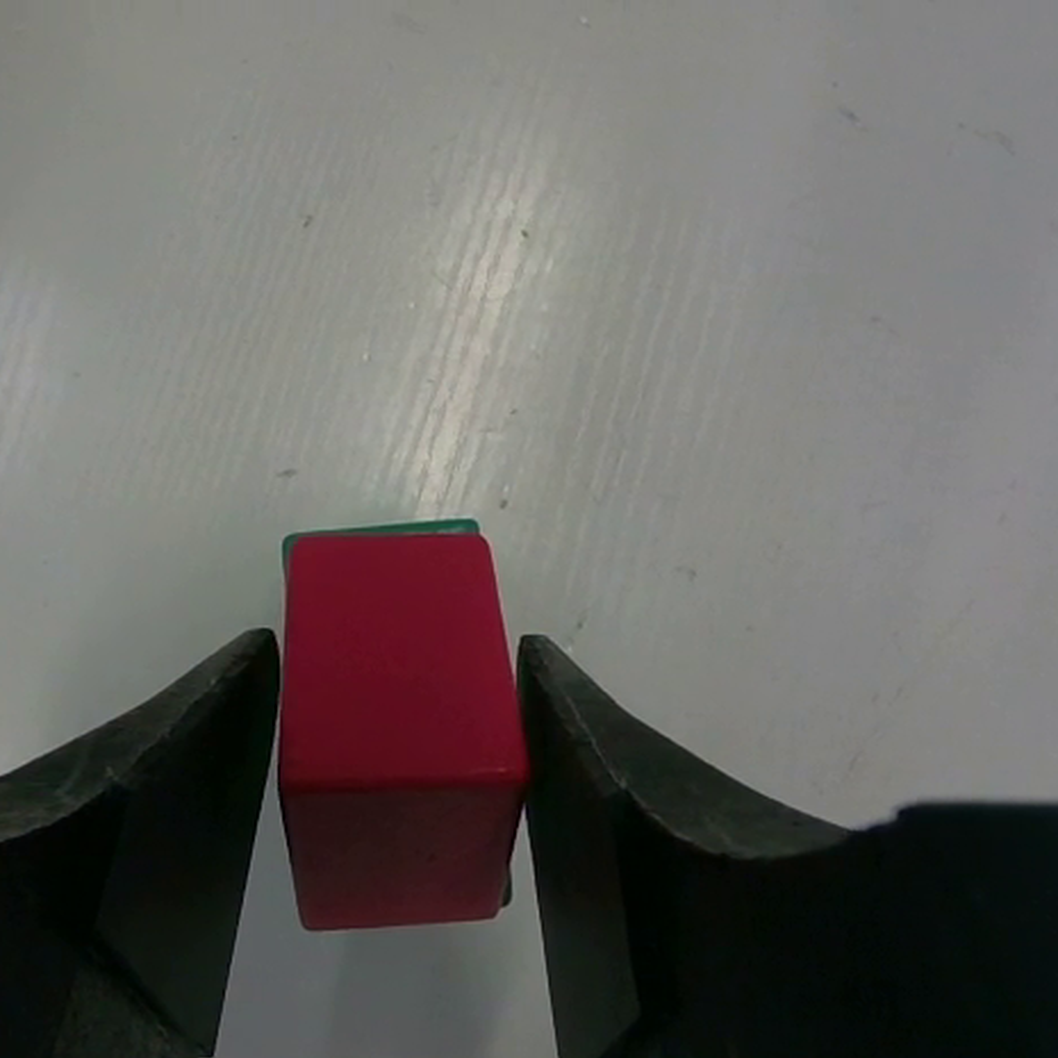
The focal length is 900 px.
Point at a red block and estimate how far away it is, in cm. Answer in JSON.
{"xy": [403, 761], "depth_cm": 10.6}
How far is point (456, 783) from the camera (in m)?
0.10
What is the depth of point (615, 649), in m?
0.21
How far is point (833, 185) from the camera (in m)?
0.22
